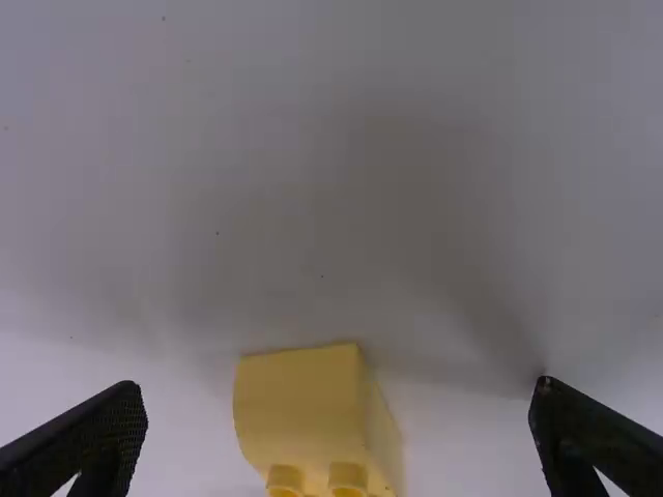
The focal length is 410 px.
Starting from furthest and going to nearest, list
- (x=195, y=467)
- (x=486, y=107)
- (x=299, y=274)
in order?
(x=195, y=467), (x=299, y=274), (x=486, y=107)

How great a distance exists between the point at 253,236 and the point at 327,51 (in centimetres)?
3.7

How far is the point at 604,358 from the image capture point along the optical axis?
88 millimetres

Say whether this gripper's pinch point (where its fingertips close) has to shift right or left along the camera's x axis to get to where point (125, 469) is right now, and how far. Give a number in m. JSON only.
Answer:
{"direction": "left", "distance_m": 0.046}

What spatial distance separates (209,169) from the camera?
0.071 meters

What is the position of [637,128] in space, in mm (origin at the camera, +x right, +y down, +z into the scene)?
(44, -18, 58)

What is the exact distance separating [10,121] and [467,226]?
0.082 meters

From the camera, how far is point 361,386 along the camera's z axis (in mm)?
91

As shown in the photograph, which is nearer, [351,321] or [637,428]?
[637,428]

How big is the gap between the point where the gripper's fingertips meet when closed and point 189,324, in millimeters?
40

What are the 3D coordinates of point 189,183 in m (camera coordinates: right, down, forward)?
(-0.026, -0.013, 0.073)

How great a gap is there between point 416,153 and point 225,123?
31mm

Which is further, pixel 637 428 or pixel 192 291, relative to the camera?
pixel 192 291

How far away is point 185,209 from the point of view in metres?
0.077

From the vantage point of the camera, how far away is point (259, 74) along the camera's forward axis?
0.060 m

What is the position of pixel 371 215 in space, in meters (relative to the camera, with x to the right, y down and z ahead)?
(0.007, -0.007, 0.073)

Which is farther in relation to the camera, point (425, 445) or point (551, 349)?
point (425, 445)

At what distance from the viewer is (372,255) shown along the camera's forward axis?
0.257ft

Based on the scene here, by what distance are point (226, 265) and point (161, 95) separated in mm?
35

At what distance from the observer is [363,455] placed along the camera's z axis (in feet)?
0.294

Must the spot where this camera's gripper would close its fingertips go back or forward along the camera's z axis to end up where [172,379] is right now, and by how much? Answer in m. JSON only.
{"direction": "forward", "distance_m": 0.020}

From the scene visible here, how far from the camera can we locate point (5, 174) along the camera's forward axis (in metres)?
0.077

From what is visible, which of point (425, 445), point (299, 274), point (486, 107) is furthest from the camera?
point (425, 445)

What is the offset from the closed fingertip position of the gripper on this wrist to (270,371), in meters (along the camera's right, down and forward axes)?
(-0.015, -0.007, 0.002)

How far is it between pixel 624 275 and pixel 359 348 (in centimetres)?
5.5

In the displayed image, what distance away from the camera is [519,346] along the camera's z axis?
0.089 meters
